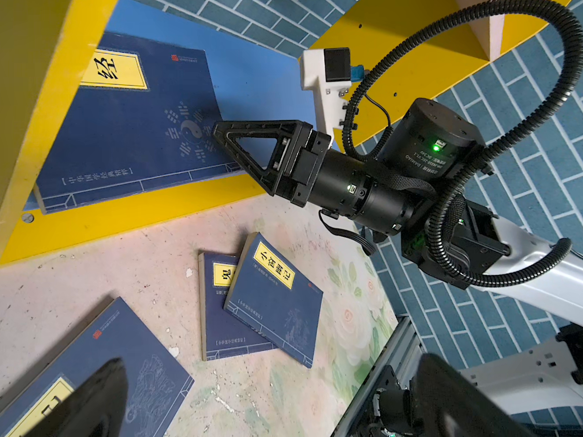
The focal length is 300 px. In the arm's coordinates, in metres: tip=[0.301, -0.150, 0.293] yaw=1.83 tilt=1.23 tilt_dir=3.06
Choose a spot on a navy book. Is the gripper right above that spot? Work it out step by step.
Navy book: pixel (133, 127)
Where the gripper would land: (45, 409)
Offset right in the picture ≈ -0.039 m (as if seen from straight overhead; perspective puts the point's pixel right of the landing spot)
Offset up in the picture ≈ 0.175 m
Picture right, in the arm's axes = (cos(yaw), sin(yaw)) = (cos(1.83), sin(1.83)) = (-0.256, 0.967)
Picture up, in the arm's axes = (-sin(yaw), cos(yaw)) = (-0.967, -0.256)
Move = offset right × picture right + offset up × picture up = -0.039 × (-0.256, 0.967) + 0.175 × (-0.967, -0.256) = (-0.159, -0.083) m
Target = tip + move = (0.301, -0.150) + (-0.159, -0.083) = (0.142, -0.233) m
Length of the move = √((-0.159)² + (-0.083)²) = 0.179 m
Lined up (within 0.02 m)? 0.179 ≥ 0.02, so no
